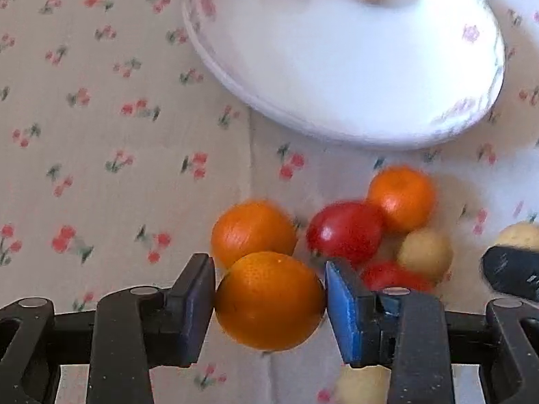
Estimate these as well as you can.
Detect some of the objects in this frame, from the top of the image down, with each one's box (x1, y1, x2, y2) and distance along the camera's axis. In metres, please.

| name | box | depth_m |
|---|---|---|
| red ball | [306, 202, 385, 267] | 0.213 |
| beige ball | [396, 228, 453, 284] | 0.217 |
| red ball | [361, 262, 432, 292] | 0.206 |

